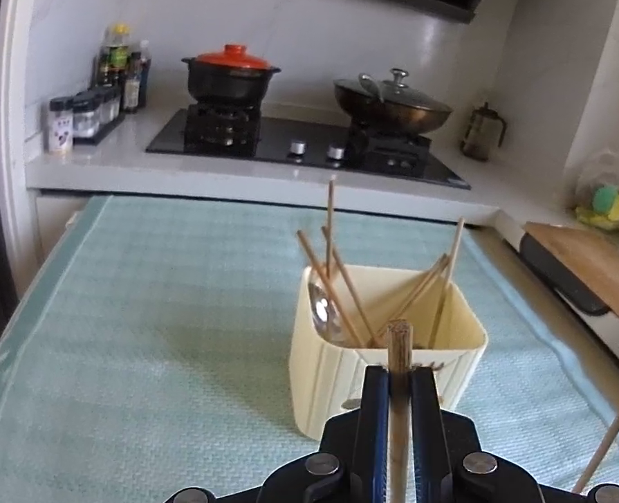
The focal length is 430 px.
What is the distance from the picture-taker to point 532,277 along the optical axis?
76.2 centimetres

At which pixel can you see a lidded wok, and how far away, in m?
(391, 103), 0.931 m

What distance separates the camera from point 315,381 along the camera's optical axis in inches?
13.76

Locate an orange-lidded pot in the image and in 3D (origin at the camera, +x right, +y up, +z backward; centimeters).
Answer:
[230,75], at (-19.4, 39.9, -91.5)

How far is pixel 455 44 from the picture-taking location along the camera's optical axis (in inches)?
49.00

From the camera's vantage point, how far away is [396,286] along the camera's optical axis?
0.443 meters

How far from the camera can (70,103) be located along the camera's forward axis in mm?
740

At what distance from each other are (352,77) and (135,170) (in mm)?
796

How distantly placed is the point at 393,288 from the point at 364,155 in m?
0.662

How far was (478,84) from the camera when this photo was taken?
1319 mm

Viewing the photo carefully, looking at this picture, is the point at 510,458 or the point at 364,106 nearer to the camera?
the point at 510,458

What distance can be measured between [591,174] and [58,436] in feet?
3.924

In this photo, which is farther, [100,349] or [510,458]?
[100,349]

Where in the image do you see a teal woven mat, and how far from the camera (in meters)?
(135,366), 0.428 meters

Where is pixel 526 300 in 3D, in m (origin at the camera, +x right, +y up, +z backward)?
(0.376, -0.085, -0.674)

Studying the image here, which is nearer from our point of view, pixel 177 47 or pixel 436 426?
pixel 436 426

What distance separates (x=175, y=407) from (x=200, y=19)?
44.57 inches

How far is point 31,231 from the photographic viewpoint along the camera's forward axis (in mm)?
764

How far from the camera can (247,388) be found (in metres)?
0.431

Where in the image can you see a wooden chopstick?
[396, 449]

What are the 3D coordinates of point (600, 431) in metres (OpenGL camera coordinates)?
(0.356, -0.229, -0.410)
